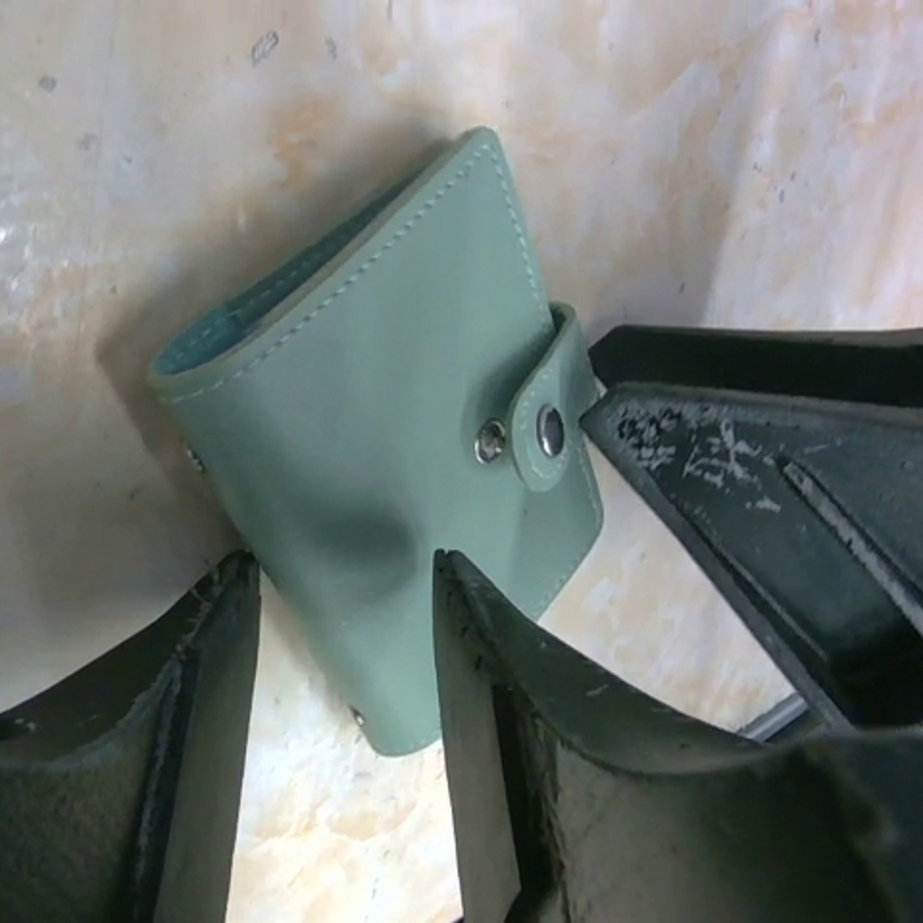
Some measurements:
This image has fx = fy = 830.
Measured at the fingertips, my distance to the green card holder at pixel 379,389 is 34 millimeters.
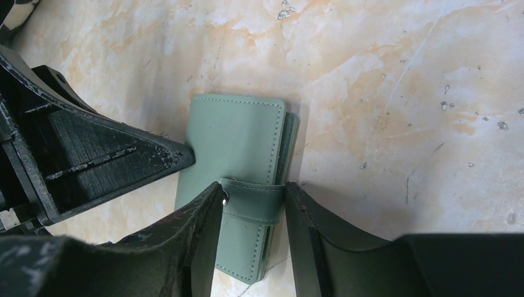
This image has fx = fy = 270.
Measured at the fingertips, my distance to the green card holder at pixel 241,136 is 31 millimeters.
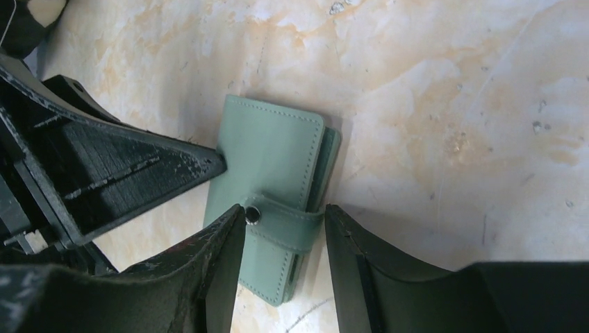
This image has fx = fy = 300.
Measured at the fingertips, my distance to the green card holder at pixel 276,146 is 33 millimeters.
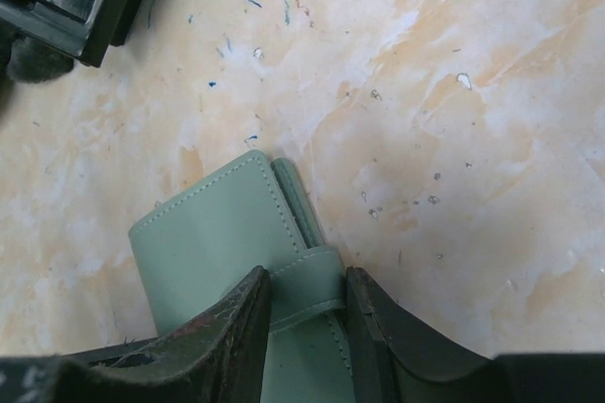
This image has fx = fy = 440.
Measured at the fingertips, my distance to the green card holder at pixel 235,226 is 36 millimeters.
